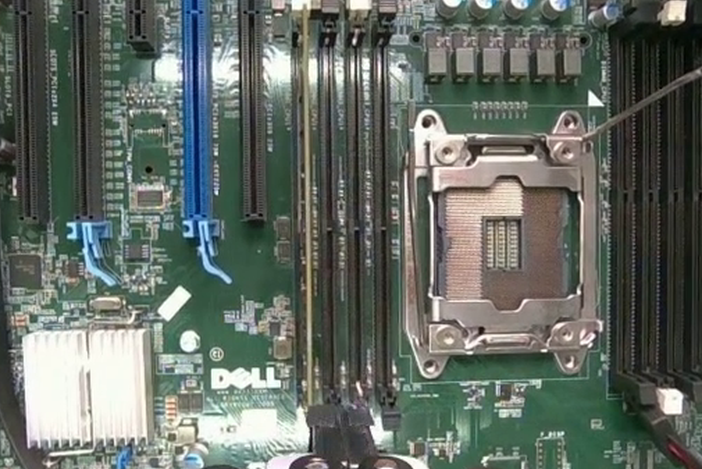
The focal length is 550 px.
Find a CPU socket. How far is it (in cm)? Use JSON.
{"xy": [502, 240], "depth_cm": 21.2}
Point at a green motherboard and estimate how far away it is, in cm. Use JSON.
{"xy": [224, 304], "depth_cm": 21.0}
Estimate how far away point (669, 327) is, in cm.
21.3
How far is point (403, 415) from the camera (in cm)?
21.5
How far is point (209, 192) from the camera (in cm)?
20.5
